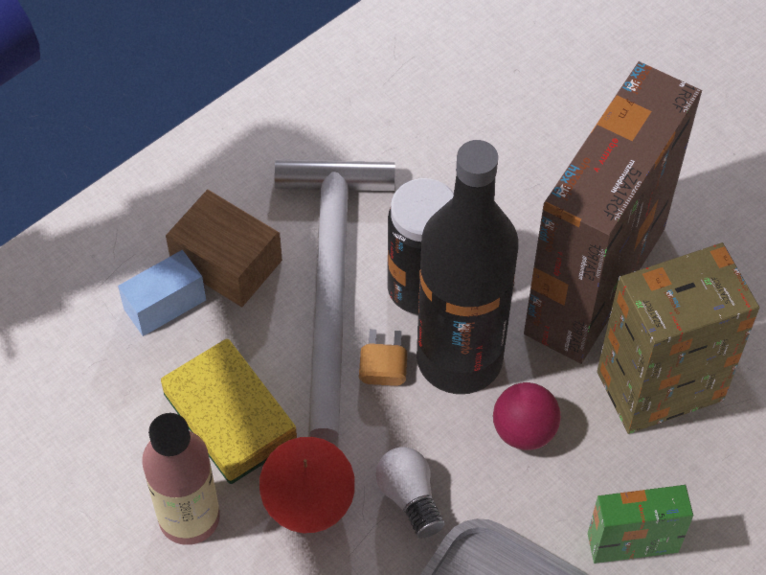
The depth at the spot at (664, 204) is 148 cm.
From the viewpoint of this photo, the ball at pixel (527, 416) is 140 cm away.
Going straight from the ball at pixel (527, 416) to the spot at (336, 319) covers 19 cm.
The estimated distance from the spot at (664, 204) to the box at pixel (640, 523) is 30 cm.
The real-world distance between the spot at (228, 472) and the spot at (232, 143) is approximately 35 cm.
The spot at (439, 397) has a depth from the camera of 146 cm.
The depth of the spot at (386, 517) is 141 cm.
